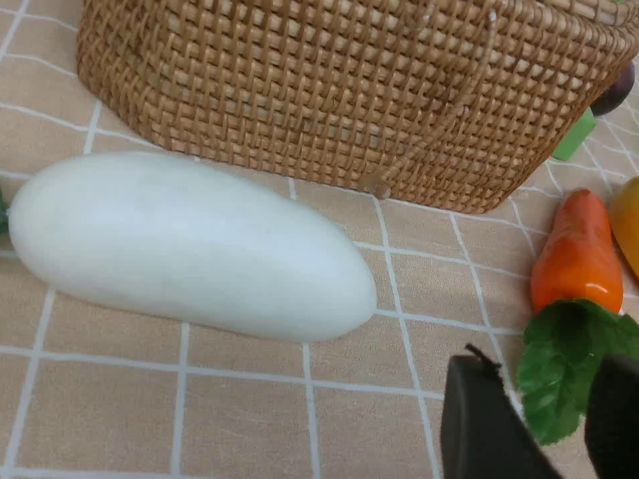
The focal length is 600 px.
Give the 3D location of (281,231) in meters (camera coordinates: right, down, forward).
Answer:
(-0.013, -0.003, 0.200)

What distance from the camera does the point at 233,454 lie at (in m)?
0.20

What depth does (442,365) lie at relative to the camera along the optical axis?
0.850ft

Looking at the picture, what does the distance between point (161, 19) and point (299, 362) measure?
146 mm

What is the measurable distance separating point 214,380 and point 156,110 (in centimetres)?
12.5

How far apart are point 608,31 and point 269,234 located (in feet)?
0.60

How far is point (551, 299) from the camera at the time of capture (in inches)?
11.25

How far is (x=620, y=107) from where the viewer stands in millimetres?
551

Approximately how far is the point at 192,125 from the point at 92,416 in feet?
0.44

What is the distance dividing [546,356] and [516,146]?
107 mm

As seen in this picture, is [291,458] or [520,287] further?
[520,287]

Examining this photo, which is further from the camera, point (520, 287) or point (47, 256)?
point (520, 287)

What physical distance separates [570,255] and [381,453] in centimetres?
14.3

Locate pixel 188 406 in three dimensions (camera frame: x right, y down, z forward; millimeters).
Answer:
(-44, 56, 201)

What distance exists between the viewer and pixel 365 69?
0.845 ft

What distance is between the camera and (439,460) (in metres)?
0.23

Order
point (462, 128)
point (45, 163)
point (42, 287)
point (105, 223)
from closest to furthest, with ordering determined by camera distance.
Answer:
point (105, 223)
point (42, 287)
point (45, 163)
point (462, 128)

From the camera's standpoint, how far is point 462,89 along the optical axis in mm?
268

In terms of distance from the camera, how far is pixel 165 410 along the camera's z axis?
0.648ft

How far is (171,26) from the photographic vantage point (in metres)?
0.24

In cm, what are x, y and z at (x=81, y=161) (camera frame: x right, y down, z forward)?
(-7.8, -2.6, 19.7)

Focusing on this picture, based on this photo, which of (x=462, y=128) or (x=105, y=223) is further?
(x=462, y=128)

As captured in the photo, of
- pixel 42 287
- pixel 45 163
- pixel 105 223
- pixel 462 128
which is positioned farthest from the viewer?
pixel 462 128
